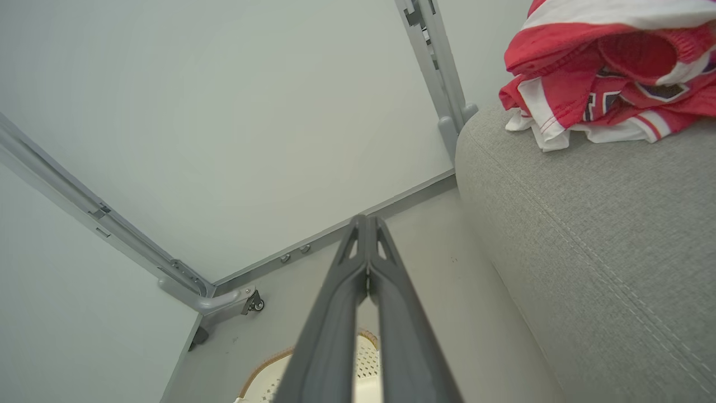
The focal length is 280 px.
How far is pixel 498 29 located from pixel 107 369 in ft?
3.779

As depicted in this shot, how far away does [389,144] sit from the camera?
28.84 inches

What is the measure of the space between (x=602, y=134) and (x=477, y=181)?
0.488 feet

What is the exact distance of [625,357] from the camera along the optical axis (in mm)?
175

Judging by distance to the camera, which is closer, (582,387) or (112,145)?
(582,387)

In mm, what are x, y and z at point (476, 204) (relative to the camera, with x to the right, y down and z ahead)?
(169, 5, 390)

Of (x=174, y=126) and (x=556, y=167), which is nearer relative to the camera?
(x=556, y=167)

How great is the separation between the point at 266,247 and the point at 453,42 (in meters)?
0.775

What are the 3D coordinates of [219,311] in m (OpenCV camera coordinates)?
(-0.437, 0.347, 0.852)

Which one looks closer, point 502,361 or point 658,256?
point 658,256

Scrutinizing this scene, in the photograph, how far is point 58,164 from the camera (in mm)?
676

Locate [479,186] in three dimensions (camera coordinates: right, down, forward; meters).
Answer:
(0.166, -0.020, 0.375)

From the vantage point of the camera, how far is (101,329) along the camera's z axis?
595 millimetres

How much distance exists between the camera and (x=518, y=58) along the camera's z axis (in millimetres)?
245

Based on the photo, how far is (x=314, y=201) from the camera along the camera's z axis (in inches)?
31.98

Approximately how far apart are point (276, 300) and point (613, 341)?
82.0 cm

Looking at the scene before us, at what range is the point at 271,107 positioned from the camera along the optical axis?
2.160ft

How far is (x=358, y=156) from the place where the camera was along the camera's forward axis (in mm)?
744

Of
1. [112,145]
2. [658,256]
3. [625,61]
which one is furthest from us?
[112,145]

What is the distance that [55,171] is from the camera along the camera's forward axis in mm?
672

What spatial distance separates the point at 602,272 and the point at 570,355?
88 millimetres

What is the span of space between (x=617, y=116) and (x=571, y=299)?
166 mm

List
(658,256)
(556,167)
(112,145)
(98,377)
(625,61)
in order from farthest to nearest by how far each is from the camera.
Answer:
(112,145), (98,377), (556,167), (625,61), (658,256)
